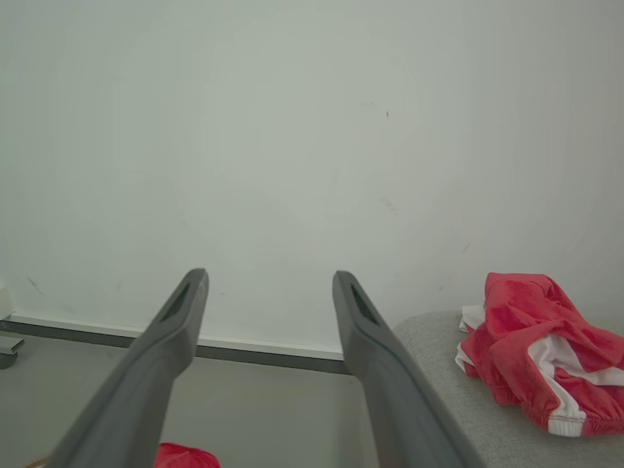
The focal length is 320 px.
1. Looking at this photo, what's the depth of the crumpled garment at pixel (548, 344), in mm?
263 millimetres.
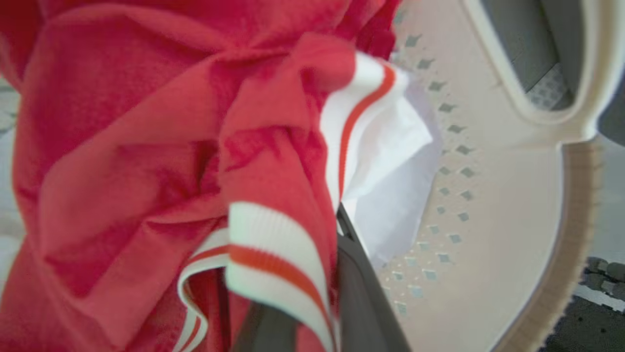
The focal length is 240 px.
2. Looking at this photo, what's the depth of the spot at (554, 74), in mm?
241 millimetres.
